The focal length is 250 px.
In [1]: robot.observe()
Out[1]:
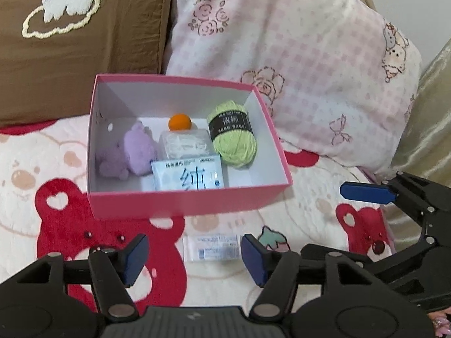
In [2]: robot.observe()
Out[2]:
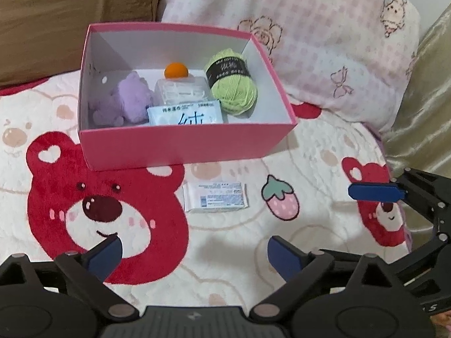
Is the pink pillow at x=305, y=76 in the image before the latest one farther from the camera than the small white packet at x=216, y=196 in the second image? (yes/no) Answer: Yes
